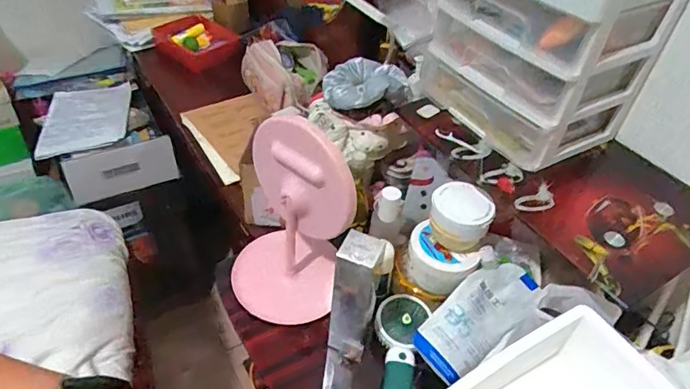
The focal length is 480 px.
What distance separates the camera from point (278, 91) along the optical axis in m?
1.001

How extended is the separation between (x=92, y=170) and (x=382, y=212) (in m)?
0.739

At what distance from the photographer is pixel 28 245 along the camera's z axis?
803 mm

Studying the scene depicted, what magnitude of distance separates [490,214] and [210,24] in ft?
3.236

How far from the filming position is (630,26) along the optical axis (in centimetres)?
56.0

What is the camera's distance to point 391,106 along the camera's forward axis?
0.708 m

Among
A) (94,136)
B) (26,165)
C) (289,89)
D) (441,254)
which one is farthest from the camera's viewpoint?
(26,165)

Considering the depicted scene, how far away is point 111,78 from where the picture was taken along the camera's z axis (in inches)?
53.39

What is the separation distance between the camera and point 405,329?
64.8 cm

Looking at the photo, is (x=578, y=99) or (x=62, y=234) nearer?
(x=578, y=99)

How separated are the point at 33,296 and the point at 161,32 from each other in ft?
2.448

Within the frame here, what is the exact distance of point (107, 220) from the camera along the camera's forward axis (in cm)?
90.3

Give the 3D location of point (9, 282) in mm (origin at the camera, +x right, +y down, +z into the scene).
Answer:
(-533, 139, 754)

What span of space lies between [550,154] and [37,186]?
1.467 m

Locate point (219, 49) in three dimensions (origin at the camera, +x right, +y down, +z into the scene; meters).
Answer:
(-0.324, -0.375, 1.247)

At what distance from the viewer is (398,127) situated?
0.728 metres

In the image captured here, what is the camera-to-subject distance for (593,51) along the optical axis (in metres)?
0.529

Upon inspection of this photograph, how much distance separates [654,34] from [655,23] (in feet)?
0.056

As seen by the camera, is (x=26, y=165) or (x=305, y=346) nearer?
(x=305, y=346)

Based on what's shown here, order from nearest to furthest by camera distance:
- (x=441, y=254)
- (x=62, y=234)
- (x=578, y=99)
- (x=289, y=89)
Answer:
1. (x=578, y=99)
2. (x=441, y=254)
3. (x=62, y=234)
4. (x=289, y=89)

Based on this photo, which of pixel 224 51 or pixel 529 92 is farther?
pixel 224 51

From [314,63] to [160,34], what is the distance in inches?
18.25

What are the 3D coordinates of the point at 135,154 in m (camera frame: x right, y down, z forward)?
(-0.468, -0.090, 1.068)
